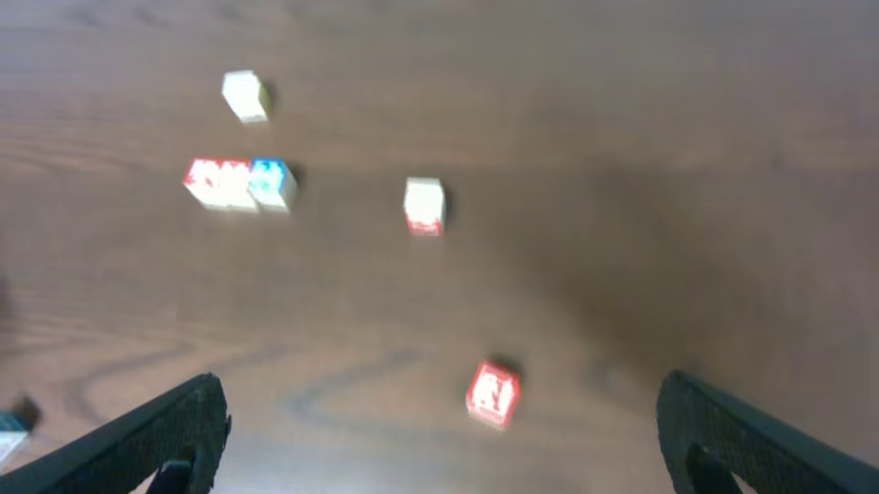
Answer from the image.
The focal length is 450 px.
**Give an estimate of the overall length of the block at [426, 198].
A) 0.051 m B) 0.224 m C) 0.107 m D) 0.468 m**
A

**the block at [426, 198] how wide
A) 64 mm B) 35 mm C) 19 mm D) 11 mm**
B

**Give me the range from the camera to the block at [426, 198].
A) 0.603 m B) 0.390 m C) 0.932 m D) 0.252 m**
B

